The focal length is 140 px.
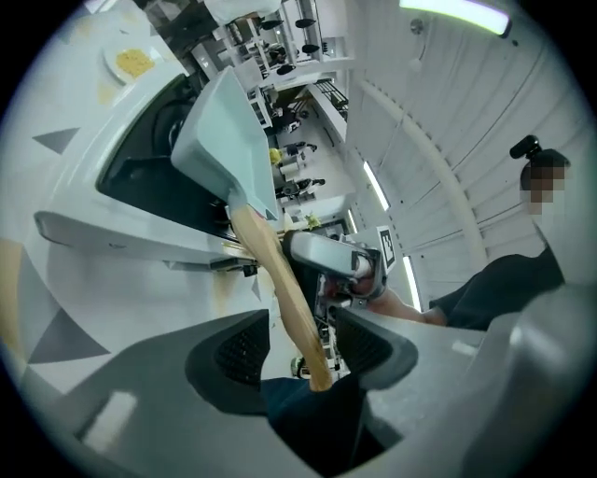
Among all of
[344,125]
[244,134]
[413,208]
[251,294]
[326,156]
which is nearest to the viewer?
[244,134]

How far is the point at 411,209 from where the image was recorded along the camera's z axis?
2219mm

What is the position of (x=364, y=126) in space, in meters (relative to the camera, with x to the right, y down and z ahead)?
(1.573, -2.801, 2.714)

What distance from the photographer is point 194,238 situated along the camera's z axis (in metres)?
0.13

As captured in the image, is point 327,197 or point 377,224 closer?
point 377,224

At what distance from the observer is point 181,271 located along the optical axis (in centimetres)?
16.1

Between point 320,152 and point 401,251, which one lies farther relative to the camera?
point 320,152

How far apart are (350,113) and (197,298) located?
13.955ft

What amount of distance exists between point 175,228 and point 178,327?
0.13 metres

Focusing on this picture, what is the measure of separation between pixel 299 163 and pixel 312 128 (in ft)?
5.28

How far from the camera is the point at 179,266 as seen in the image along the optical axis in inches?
6.31

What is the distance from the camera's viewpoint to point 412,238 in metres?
2.40

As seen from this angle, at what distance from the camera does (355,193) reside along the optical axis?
473.4 cm

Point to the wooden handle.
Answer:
[282,288]

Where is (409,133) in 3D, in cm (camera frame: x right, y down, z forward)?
(159.1, -156.5, 145.4)

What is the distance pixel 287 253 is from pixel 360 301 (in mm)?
119

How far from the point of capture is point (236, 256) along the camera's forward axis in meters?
0.19

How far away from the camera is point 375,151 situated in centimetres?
277.0
